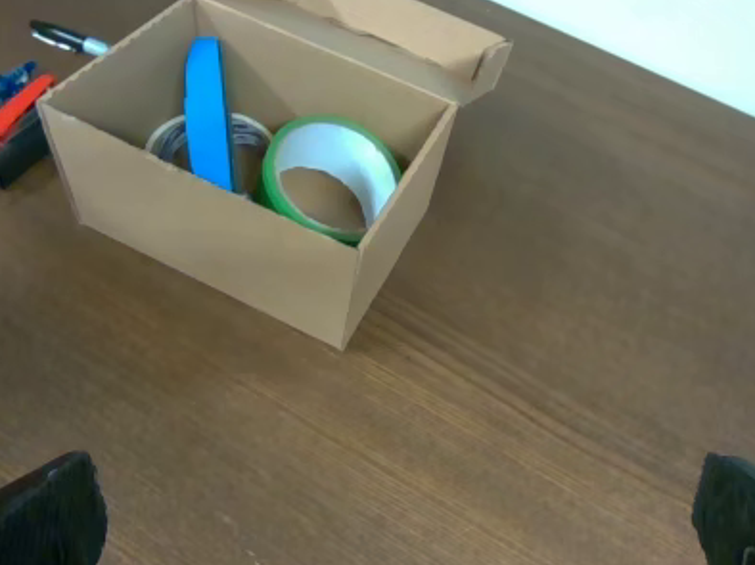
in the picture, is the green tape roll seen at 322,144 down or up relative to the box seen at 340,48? Down
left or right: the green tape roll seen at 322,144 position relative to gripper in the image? Left
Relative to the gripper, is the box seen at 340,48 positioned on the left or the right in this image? Left
